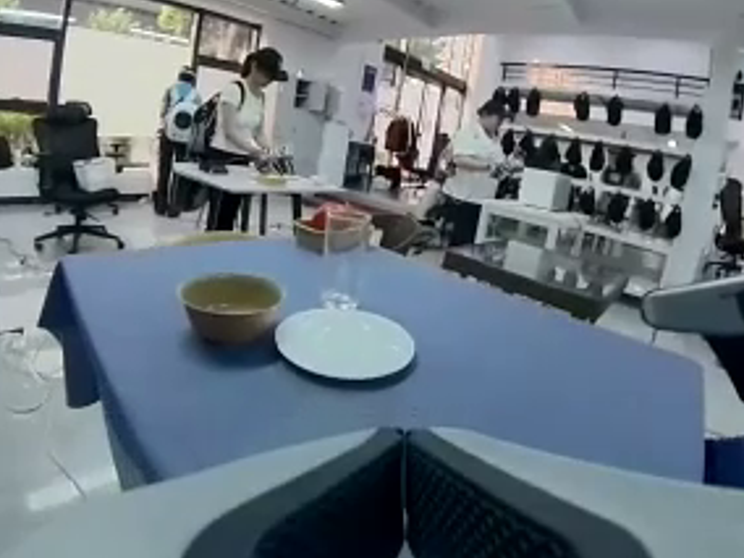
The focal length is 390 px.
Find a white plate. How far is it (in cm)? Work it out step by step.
Location: (344, 347)
Opposite edges: (279, 345), (412, 345)
Size in the image = 412 - 279 = 133 px
Physical size ~ 14.5 cm
Depth = focal length * physical size / size in the image = 390 * 14.5 / 133 = 42.5 cm
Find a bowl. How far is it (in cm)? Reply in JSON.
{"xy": [229, 323], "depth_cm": 37.2}
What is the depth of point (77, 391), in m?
0.537
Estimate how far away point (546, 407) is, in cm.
36.8
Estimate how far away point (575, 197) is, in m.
3.416
